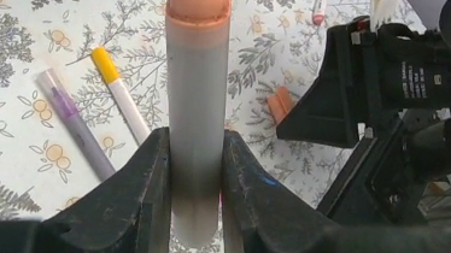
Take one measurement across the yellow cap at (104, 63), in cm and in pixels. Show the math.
Real size ≈ 2.9 cm
Opposite edges: (96, 49), (113, 79)
Size in pixels = √((113 − 96)² + (79 − 49)²) = 34 px
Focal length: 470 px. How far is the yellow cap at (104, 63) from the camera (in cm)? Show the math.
Depth = focal length × real size / size in pixels = 470 × 2.9 / 34 = 40.1 cm
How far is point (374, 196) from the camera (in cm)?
51.1
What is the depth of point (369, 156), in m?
0.534
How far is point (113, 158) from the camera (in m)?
0.366
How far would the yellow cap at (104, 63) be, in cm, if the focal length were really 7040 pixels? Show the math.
Depth = focal length × real size / size in pixels = 7040 × 2.9 / 34 = 600.5 cm
